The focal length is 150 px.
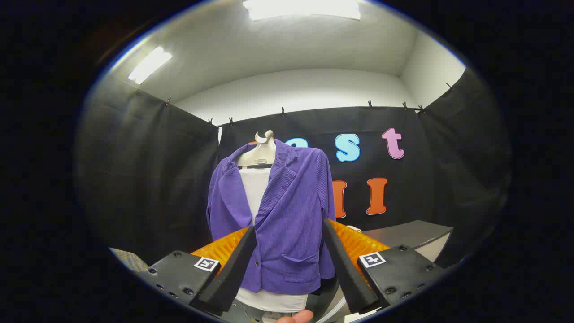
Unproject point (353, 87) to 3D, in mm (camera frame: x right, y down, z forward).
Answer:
(920, -1354, 1721)

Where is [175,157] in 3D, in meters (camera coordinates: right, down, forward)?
(-0.879, -0.087, 0.857)

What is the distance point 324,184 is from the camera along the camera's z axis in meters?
0.43

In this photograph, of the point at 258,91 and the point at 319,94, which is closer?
the point at 319,94

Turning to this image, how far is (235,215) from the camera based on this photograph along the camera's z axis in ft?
1.32

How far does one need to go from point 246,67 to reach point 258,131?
1729 millimetres

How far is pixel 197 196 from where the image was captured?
992 millimetres

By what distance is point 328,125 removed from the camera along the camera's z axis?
1168 mm

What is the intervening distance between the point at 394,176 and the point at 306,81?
1.94m

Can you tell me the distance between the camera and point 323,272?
34.6cm

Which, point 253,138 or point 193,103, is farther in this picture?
point 193,103

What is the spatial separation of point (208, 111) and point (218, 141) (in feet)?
4.27

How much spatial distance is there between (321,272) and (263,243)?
0.22 metres

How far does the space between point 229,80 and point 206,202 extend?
2.59 m

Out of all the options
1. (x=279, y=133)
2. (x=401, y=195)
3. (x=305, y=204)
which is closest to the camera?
(x=305, y=204)

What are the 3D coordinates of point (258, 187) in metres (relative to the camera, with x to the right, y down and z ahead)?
(-0.102, 0.074, 0.453)

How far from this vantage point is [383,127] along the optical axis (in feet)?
3.37

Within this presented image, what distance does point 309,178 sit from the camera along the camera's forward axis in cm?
42.9

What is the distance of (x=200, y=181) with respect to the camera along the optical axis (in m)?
1.07

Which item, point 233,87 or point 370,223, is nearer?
point 370,223

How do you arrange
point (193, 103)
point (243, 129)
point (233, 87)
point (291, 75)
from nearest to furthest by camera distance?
point (243, 129) < point (291, 75) < point (233, 87) < point (193, 103)

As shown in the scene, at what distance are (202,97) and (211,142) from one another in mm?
2032

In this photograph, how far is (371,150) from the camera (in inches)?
40.12
